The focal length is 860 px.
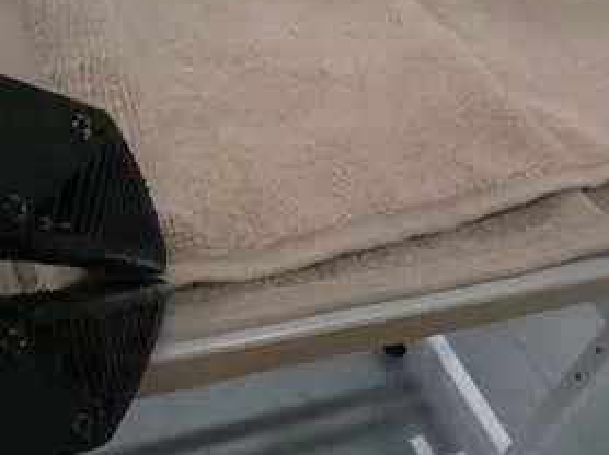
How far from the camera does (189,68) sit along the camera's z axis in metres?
0.276

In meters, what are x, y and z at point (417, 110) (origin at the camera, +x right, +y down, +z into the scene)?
(0.039, -0.041, 0.300)

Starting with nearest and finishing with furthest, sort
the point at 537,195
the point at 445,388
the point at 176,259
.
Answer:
the point at 176,259, the point at 537,195, the point at 445,388

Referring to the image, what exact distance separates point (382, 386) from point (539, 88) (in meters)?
0.964

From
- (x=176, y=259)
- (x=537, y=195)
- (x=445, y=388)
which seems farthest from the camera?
(x=445, y=388)

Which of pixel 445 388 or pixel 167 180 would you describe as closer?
pixel 167 180

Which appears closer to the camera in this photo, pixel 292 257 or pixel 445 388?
pixel 292 257

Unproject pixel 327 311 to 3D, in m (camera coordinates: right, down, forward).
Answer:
(0.007, 0.023, 0.239)

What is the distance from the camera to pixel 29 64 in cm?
24.2

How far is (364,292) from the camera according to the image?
24.3cm

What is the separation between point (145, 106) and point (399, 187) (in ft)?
0.257

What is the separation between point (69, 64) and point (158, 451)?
3.014ft

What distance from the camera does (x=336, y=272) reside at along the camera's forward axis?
245mm

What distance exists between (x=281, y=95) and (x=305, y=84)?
12 millimetres

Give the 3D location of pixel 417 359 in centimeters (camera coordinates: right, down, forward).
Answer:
(17.4, 20.5, 131.2)

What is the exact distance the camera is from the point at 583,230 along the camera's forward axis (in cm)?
29.3

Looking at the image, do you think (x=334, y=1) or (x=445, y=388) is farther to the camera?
(x=445, y=388)

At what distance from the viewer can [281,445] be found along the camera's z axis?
3.769 feet

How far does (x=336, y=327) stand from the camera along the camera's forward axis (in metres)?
0.236

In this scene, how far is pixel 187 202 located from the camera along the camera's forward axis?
0.782 ft

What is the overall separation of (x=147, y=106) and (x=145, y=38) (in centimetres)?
2.9

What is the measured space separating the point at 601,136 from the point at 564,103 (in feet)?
0.072

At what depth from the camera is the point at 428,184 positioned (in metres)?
0.276
